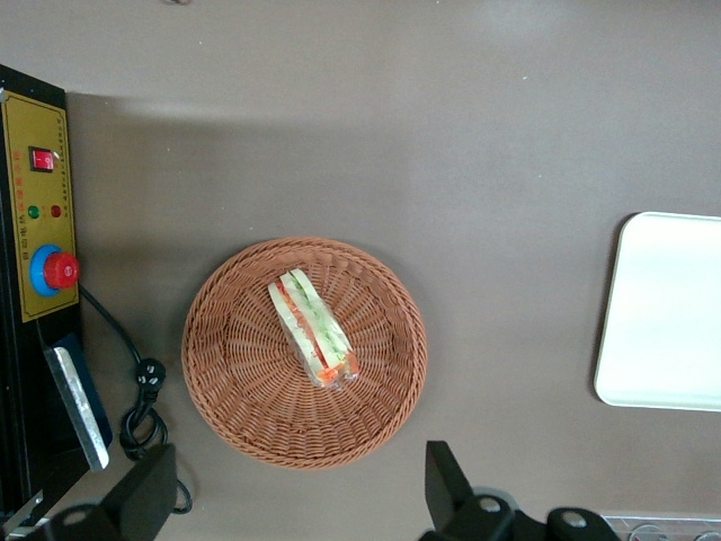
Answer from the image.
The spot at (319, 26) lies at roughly 519 mm from the camera.
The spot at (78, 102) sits 522 mm from the camera.
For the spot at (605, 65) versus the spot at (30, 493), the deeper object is the spot at (605, 65).
